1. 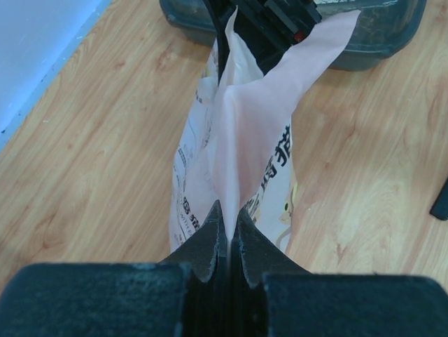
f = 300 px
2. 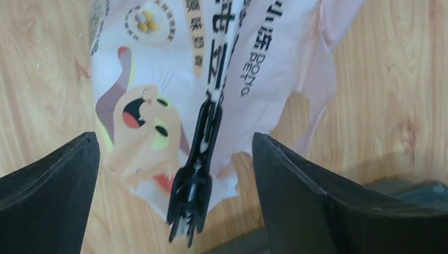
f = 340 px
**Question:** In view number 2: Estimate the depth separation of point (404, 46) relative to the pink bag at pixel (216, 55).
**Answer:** 199 millimetres.

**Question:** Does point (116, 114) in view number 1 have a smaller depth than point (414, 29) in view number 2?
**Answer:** No.

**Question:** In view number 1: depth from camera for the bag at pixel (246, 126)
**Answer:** 115 millimetres.

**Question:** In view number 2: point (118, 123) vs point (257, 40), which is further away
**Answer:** Point (118, 123).

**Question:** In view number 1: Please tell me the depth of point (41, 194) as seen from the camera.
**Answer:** 436 millimetres.

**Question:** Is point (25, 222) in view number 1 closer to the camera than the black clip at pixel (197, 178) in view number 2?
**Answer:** No.

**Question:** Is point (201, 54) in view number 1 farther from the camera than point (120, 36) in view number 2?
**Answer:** Yes.

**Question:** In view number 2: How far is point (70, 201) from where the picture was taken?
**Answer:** 107 millimetres.

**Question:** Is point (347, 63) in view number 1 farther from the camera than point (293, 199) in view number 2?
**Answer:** Yes.

